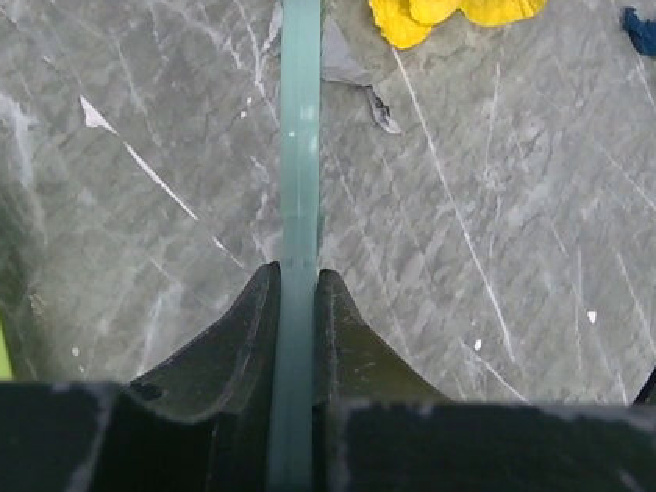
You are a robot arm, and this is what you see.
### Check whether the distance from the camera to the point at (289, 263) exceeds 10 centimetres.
yes

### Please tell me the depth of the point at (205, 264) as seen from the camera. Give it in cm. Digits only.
37.4

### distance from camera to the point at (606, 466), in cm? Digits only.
3.4

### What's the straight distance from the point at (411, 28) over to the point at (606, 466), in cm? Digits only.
43.4

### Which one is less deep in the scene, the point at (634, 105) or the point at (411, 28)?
point at (411, 28)

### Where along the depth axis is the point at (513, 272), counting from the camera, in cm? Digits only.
45.2

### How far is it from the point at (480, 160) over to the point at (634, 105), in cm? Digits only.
17.1

